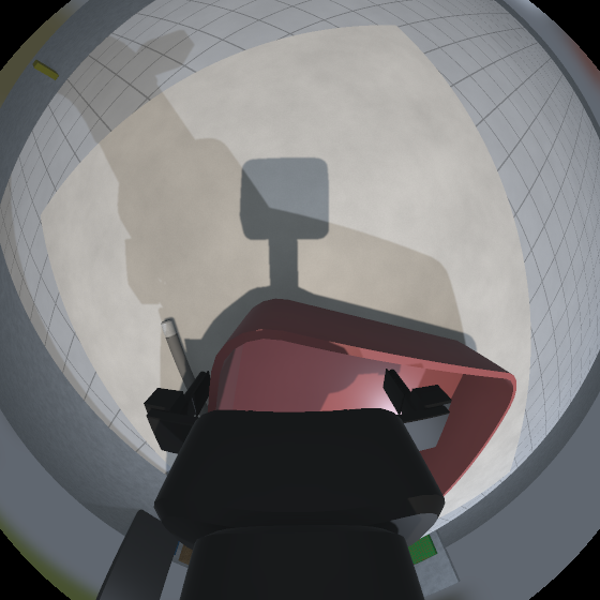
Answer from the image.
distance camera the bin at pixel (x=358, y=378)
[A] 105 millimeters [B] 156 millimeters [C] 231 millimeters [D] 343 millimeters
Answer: B
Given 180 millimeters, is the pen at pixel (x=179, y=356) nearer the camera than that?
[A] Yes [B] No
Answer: A
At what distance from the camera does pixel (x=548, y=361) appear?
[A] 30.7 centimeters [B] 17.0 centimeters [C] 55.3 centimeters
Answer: B
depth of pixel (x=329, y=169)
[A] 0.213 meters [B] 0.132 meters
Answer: B
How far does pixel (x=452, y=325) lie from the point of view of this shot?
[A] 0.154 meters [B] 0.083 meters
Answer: A
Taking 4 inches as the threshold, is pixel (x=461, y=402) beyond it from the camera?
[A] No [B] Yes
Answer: B
